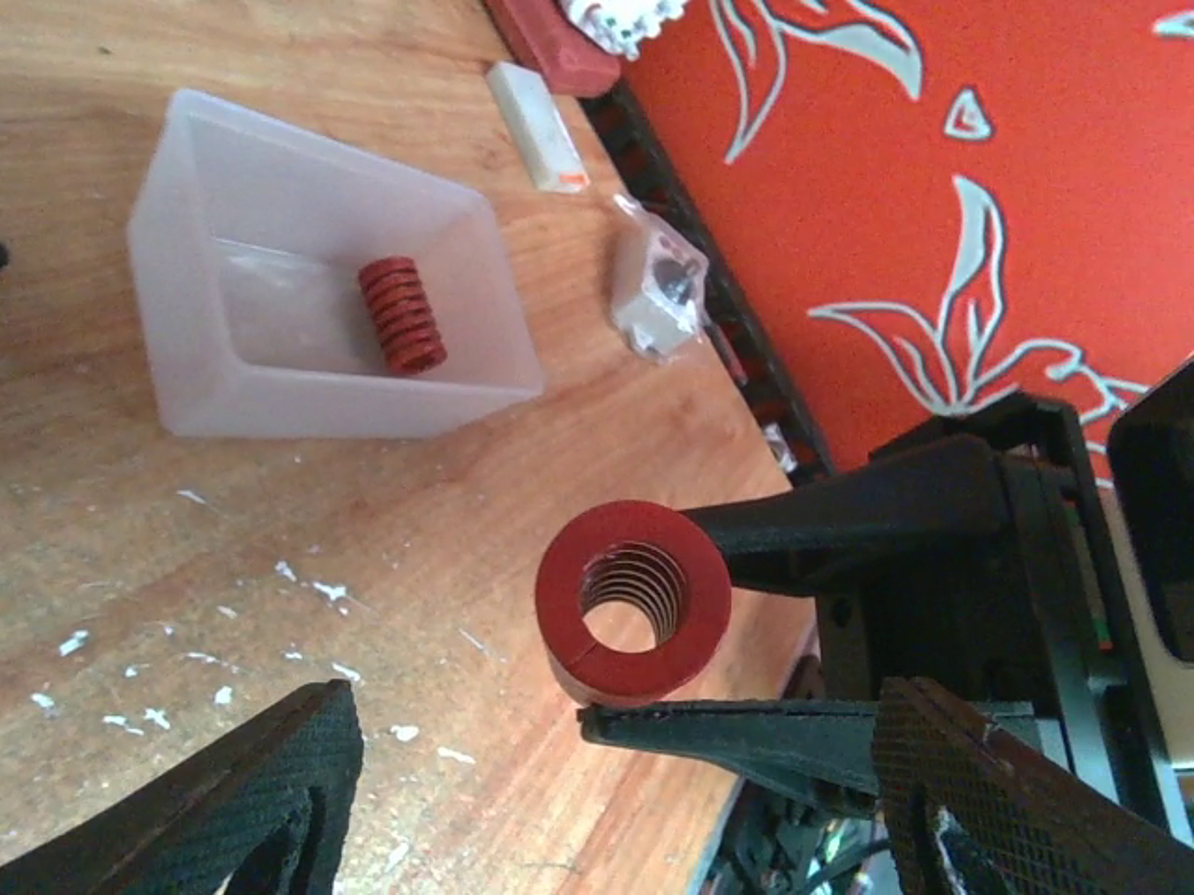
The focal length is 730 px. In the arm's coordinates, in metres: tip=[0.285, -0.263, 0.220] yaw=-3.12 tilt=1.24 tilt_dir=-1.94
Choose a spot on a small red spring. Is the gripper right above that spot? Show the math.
Small red spring: pixel (402, 314)
Spot straight below the gripper: (102, 849)
Offset right in the image ≈ 0.036 m
Offset up in the image ≈ 0.227 m
Image right, in the arm's axes = (cos(yaw), sin(yaw)) = (cos(-3.12), sin(-3.12)) = (-1.000, -0.022)
Image up, in the arm's axes = (-sin(yaw), cos(yaw)) = (0.022, -1.000)
Move = offset right × image right + offset up × image up = 0.036 × (-1.000, -0.022) + 0.227 × (0.022, -1.000) = (-0.031, -0.228) m
New position = tip + move = (0.285, -0.263) + (-0.031, -0.228) = (0.254, -0.491) m
Distance to move = √((-0.031)² + (-0.228)²) = 0.230 m
Lined up (within 0.02 m)? 0.230 ≥ 0.02, so no
